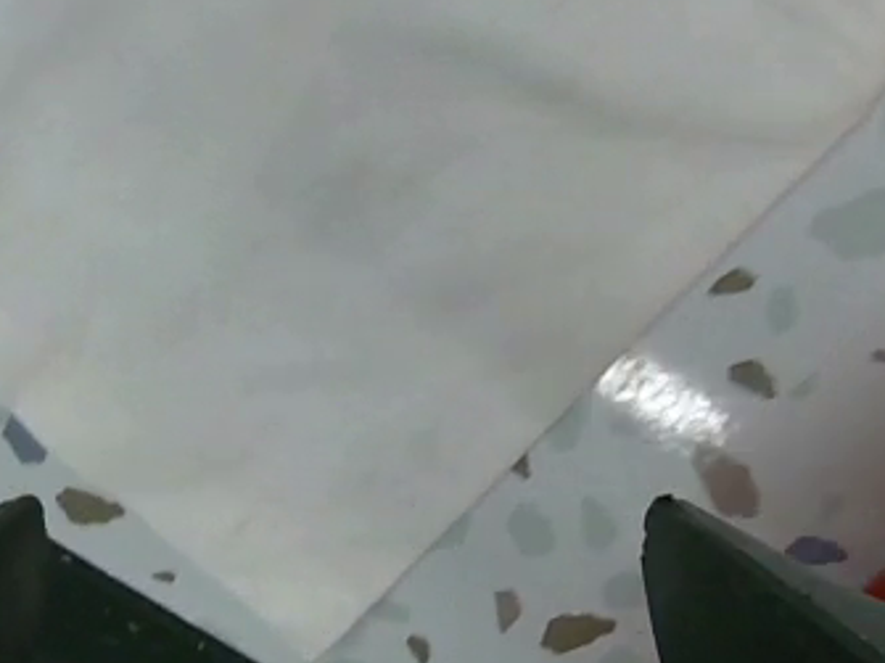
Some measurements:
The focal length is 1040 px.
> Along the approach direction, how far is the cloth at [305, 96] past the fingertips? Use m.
roughly 0.128m
